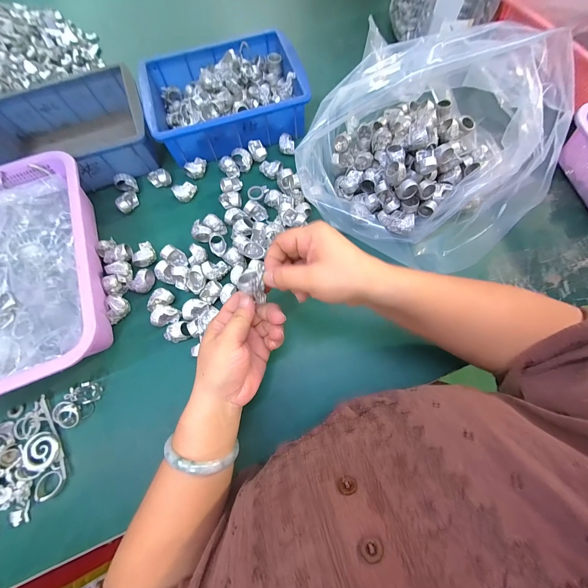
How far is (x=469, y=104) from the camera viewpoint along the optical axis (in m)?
0.37

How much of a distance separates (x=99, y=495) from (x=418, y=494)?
33.8 cm

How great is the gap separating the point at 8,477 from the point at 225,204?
0.42 m

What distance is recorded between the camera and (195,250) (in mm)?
369

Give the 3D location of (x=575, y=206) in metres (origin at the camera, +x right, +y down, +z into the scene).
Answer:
(0.414, -0.130, 0.386)

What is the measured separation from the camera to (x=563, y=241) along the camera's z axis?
374 mm

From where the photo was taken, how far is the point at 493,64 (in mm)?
296

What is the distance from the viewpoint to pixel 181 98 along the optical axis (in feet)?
1.50

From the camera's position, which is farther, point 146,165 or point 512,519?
point 146,165

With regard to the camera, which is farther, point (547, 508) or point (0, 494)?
point (0, 494)

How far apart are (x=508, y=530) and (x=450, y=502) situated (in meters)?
0.03

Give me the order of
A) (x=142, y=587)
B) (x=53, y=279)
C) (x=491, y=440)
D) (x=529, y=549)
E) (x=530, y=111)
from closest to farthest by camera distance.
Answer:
(x=529, y=549) → (x=491, y=440) → (x=142, y=587) → (x=530, y=111) → (x=53, y=279)

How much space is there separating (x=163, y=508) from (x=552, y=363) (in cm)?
34.7

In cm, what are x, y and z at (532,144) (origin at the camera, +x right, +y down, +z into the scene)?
(26.1, -16.4, 28.6)

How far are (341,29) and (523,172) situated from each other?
488mm

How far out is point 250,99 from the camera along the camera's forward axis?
16.67 inches

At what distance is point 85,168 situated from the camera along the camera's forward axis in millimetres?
397

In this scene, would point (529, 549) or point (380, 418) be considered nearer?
point (529, 549)

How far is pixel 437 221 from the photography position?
1.169 ft

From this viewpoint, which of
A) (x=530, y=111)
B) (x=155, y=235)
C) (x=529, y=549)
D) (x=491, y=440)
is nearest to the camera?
(x=529, y=549)

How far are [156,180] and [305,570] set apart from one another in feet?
1.61

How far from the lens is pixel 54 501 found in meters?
0.30

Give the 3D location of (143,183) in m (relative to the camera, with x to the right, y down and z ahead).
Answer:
(-0.248, -0.183, 0.439)
